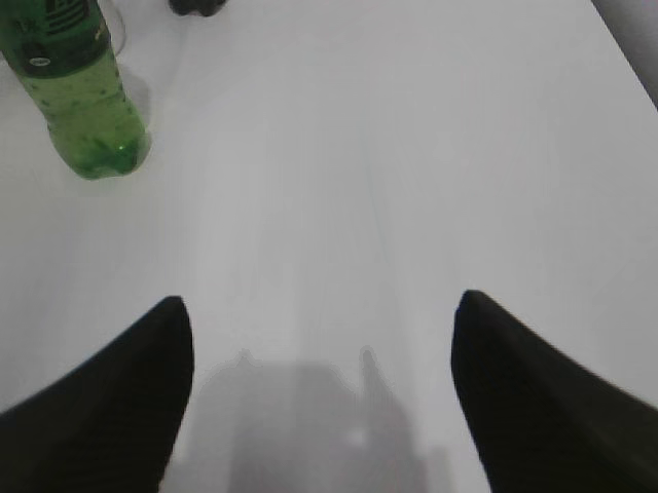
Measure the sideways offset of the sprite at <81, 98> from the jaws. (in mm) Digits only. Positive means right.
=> -142
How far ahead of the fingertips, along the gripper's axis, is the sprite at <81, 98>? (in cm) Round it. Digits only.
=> 21
